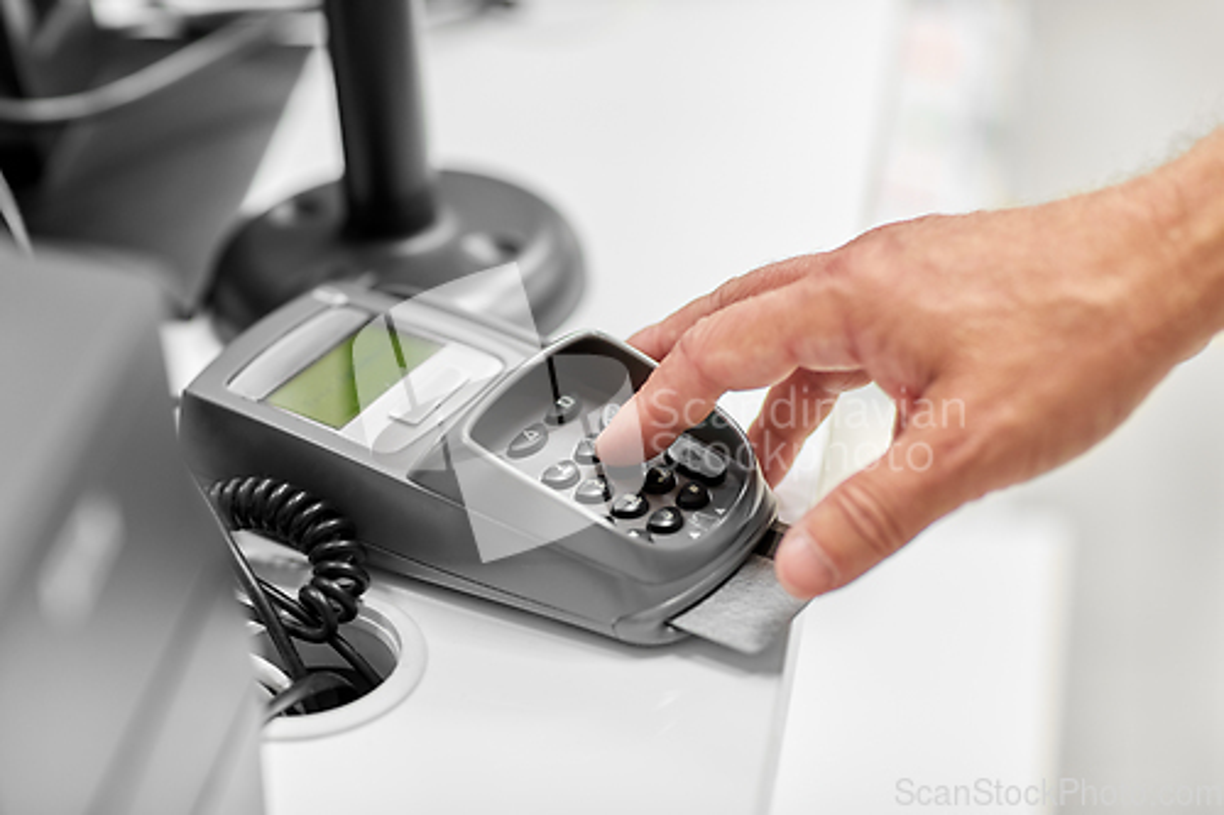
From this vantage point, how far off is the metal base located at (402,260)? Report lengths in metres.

0.705 m

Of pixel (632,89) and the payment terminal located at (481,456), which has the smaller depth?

the payment terminal located at (481,456)

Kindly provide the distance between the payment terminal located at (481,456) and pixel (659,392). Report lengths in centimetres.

6.0 cm

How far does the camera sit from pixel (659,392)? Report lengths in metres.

0.559 m

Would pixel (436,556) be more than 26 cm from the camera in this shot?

yes

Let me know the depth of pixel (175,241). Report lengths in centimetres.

79.9 cm

